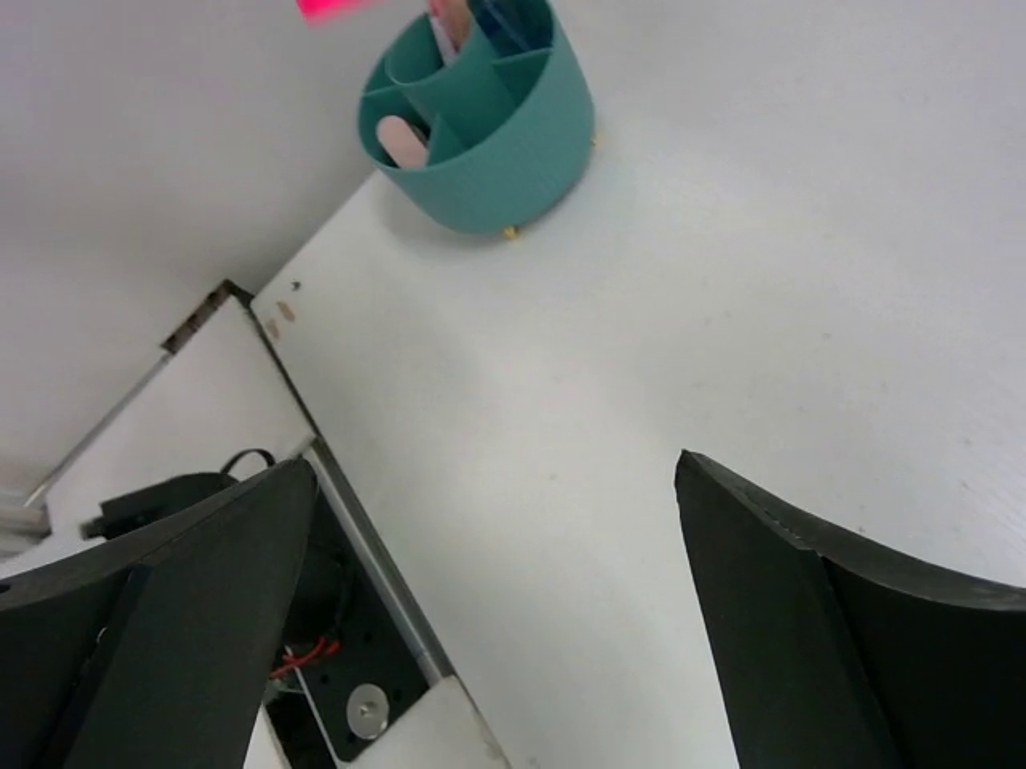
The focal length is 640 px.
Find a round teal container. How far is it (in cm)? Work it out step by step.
Pixel: (507, 177)
Edges: (360, 139), (592, 103)
Span in the image = √((592 − 360)² + (139 − 103)²) = 235 px
Physical span ≈ 15.5 cm
Distance = focal length × physical span / span in the image = 640 × 15.5 / 235 = 42.2 cm
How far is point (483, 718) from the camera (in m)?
0.35
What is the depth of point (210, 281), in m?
0.58
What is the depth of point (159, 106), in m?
0.47
